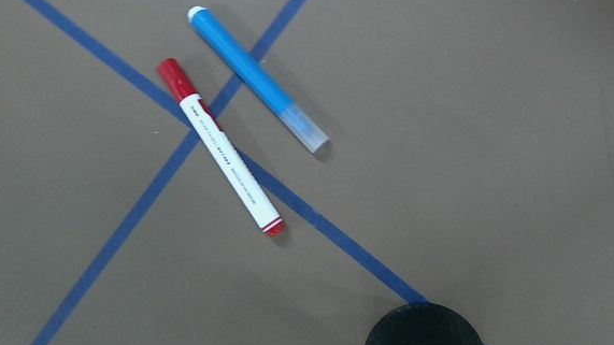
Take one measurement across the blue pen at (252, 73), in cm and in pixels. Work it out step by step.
Real span ≈ 13.2 cm
Edge pixels: (191, 8), (320, 146)
Span in pixels = √((320 - 191)² + (146 - 8)²) = 189 px
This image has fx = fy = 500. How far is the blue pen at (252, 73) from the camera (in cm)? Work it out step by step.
Distance = focal length × real span / span in pixels = 500 × 13.2 / 189 = 34.9 cm
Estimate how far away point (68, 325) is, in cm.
36.1
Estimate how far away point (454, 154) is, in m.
0.34
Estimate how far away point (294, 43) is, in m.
0.35
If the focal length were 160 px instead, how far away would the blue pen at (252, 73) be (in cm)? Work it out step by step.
Distance = focal length × real span / span in pixels = 160 × 13.2 / 189 = 11.2 cm
